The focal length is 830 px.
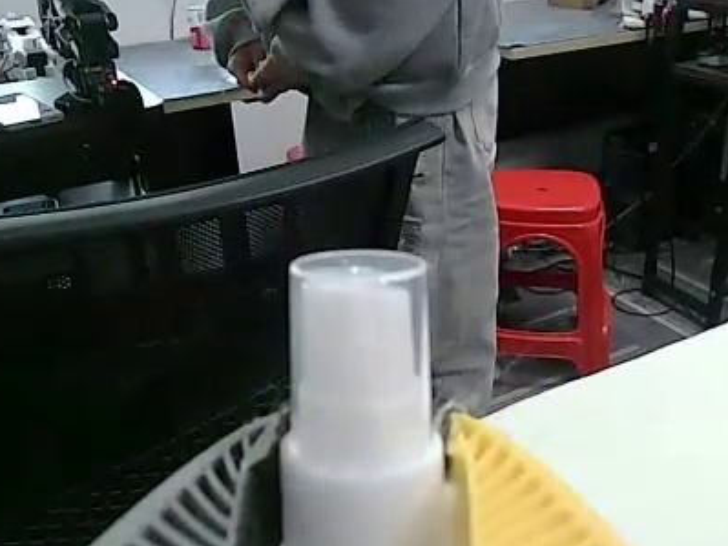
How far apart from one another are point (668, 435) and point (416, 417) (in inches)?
18.18

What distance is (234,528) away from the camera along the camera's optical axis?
3.70 inches

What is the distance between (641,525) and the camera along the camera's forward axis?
1.508 feet

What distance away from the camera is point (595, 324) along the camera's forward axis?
1496 mm

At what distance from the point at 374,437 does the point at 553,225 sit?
141.3cm

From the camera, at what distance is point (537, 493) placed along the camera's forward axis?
0.329 ft

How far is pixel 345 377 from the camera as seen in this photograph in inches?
4.12

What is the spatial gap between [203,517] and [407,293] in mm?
36

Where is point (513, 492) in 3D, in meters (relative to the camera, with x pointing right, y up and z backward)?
(0.018, -0.026, -0.101)

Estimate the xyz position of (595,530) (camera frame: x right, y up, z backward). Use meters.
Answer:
(0.026, -0.029, -0.094)

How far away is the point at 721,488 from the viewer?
0.483 m

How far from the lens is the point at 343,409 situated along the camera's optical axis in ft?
0.345

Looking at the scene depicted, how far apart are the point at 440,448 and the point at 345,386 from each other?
17 millimetres

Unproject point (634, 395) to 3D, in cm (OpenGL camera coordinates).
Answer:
(18.1, -8.2, -55.8)

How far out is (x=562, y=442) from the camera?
0.517 metres

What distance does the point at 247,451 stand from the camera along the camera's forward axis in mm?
108
